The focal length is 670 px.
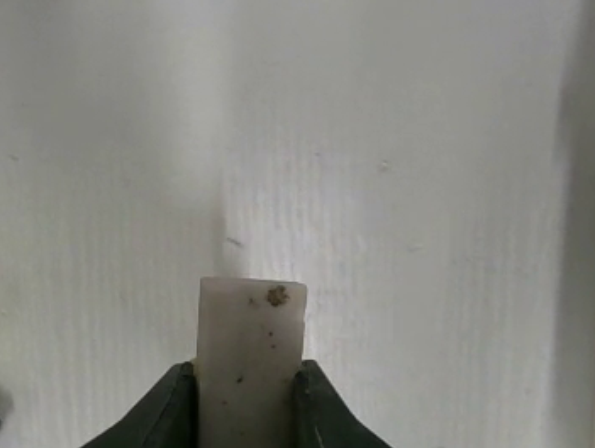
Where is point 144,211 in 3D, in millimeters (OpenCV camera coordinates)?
(-39, -3, 171)

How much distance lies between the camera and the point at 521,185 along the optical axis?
19.3 centimetres

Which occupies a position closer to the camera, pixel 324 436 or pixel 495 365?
pixel 324 436

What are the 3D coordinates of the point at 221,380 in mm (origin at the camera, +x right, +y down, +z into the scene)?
(-15, 30, 128)

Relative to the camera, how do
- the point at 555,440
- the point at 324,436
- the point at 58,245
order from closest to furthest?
the point at 324,436
the point at 58,245
the point at 555,440

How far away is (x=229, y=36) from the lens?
0.169m

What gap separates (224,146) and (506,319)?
98 mm

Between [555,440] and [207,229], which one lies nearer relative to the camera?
[207,229]

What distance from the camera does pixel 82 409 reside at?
175mm

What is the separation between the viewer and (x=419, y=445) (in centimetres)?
20.1

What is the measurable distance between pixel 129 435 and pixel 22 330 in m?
0.085

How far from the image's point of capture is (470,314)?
7.75 inches

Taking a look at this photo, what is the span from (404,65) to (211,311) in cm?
9.0

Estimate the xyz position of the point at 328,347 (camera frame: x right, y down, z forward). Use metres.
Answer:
(0.009, 0.035, 0.188)

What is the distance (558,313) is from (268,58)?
11.4 cm

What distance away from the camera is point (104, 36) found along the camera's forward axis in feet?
0.531

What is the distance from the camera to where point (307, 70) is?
17.4 centimetres

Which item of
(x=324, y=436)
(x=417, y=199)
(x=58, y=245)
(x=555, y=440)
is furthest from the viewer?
(x=555, y=440)

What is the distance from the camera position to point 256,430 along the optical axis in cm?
12.8

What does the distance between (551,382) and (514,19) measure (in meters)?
0.108

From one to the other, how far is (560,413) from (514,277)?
0.050m

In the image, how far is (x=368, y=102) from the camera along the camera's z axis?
0.179m

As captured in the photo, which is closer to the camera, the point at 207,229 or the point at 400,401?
the point at 207,229
